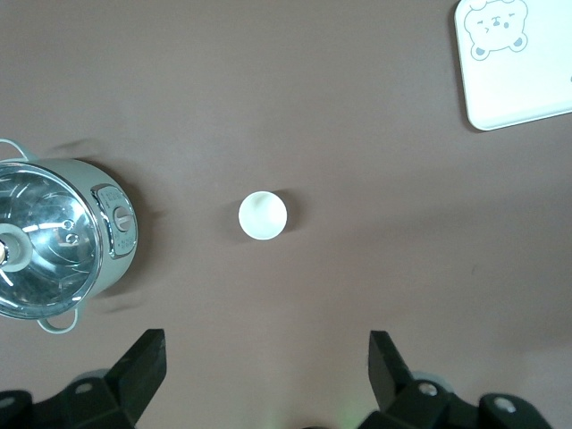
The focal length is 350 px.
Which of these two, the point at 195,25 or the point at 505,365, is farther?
the point at 505,365

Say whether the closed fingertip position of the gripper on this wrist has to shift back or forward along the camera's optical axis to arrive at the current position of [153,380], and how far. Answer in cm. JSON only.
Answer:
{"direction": "back", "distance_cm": 2.6}

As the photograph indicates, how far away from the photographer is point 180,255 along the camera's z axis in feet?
2.119

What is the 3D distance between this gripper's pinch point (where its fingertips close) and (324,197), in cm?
47.5

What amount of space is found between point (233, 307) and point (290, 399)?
0.222m

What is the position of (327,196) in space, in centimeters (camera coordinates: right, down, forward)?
(6.9, -4.0, 62.2)

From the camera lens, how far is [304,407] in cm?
69.0

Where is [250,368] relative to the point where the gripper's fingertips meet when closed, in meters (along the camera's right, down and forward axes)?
(-0.065, 0.234, 0.515)

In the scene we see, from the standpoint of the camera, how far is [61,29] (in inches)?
23.11

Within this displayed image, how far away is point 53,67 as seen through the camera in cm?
59.7

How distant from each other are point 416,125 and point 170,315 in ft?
1.880

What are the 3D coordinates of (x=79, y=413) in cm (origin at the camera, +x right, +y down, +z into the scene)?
(-5.6, 5.2, 9.2)

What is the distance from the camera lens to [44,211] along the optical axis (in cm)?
51.7

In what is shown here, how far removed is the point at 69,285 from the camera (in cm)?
53.9

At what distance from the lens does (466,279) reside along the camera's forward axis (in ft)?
2.103

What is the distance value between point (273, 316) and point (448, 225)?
36.6cm

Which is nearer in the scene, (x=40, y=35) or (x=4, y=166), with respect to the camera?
(x=4, y=166)

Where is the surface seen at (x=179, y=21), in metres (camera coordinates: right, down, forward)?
(-0.185, -0.332, 0.581)

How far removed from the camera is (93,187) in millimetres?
536

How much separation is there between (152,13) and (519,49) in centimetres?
62.0

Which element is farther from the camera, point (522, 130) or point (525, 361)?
point (525, 361)

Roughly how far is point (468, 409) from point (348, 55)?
587 millimetres

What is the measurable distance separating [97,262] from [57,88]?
330mm

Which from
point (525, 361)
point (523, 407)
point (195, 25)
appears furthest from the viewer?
point (525, 361)

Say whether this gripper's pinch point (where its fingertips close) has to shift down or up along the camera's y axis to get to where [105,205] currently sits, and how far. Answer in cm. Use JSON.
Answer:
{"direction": "up", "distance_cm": 8.3}

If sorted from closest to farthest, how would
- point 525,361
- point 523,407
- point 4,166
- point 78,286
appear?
1. point 523,407
2. point 4,166
3. point 78,286
4. point 525,361

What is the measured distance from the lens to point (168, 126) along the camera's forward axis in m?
0.609
